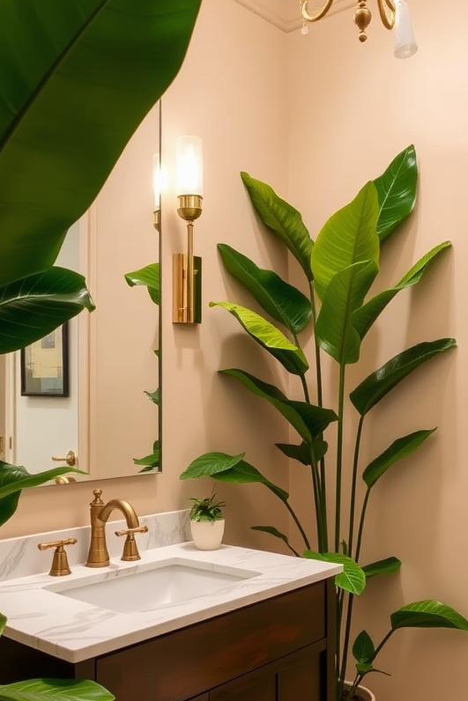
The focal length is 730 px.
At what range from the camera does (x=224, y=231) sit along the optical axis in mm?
2530

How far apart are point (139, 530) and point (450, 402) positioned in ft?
3.49

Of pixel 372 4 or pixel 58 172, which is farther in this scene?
pixel 372 4

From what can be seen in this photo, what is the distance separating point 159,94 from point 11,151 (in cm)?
16

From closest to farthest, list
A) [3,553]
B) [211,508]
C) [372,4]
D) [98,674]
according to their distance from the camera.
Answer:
[98,674] → [3,553] → [211,508] → [372,4]

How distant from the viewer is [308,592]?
5.89 ft

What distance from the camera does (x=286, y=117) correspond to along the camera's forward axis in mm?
2874

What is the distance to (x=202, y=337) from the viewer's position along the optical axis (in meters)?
2.42

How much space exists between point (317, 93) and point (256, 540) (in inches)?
64.5

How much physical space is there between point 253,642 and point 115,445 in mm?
718

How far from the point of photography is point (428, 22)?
247 cm

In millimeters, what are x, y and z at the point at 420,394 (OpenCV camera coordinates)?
(617, 150, 2377)

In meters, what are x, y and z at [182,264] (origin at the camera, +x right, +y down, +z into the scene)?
(-0.16, -0.26, 2.33)

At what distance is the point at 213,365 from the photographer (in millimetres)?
2445

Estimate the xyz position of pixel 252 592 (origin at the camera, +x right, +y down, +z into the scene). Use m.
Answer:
(0.04, 0.55, 1.62)

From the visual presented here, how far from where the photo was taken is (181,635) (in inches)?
56.9

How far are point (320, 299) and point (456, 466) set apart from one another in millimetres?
682

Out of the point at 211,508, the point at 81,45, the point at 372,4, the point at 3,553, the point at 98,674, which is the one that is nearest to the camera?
the point at 81,45

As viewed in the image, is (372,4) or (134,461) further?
(372,4)

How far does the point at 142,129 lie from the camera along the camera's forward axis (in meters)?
2.22

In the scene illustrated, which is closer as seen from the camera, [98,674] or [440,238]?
[98,674]

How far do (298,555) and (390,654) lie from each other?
503 mm

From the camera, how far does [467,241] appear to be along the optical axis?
2.31 meters
